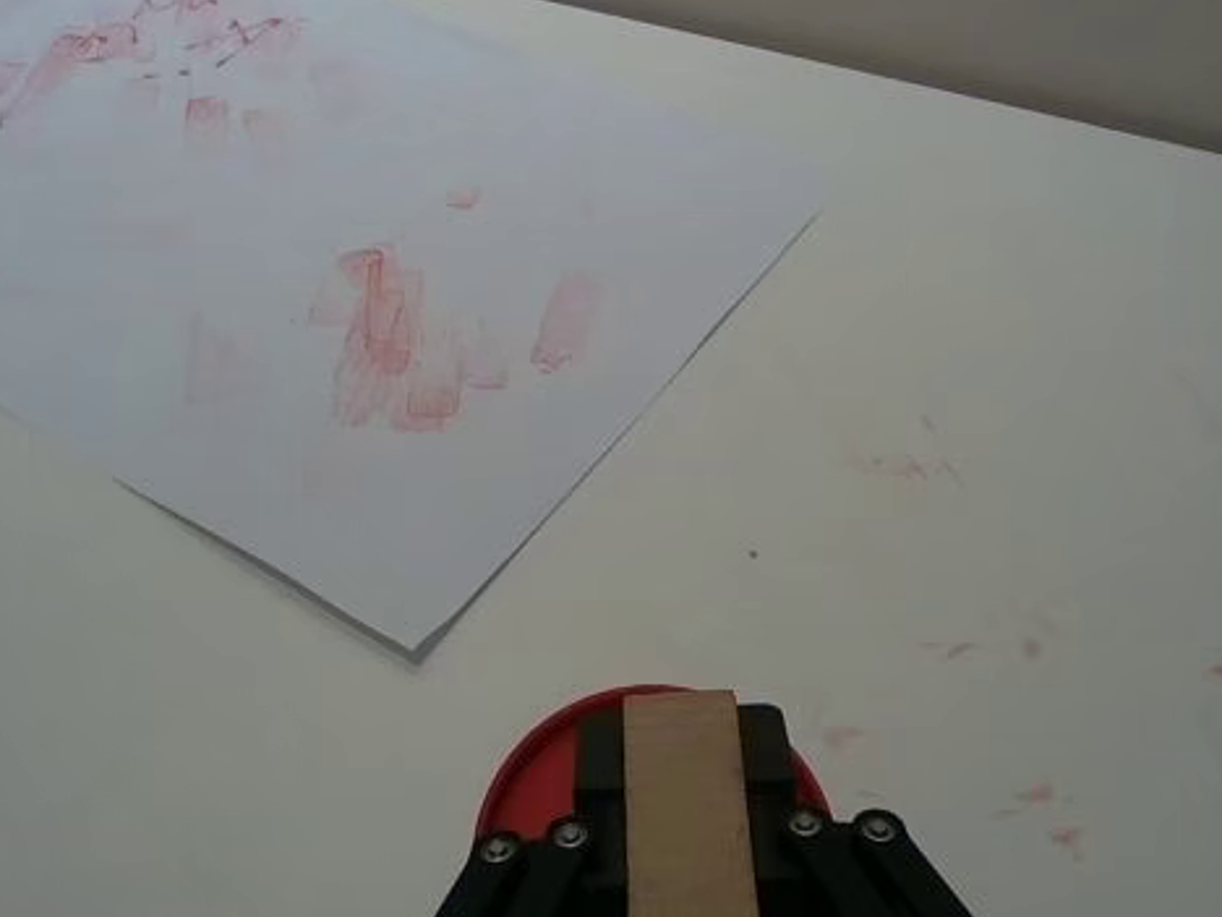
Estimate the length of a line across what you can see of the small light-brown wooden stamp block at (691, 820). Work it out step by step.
Physical size: about 1.7 cm
Edges: (624, 824), (747, 818)
Size in pixels = sqrt((747 - 624)^2 + (824 - 818)^2) = 123 px
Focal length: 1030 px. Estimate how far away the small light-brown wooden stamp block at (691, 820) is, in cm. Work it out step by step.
Distance = focal length * physical size / size in pixels = 1030 * 1.7 / 123 = 14.2 cm
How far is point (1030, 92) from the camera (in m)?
0.37
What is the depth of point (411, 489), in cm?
24.0
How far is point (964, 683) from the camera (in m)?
0.22
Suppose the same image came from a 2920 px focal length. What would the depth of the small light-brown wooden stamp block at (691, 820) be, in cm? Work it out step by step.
Distance = focal length * physical size / size in pixels = 2920 * 1.7 / 123 = 40.4 cm
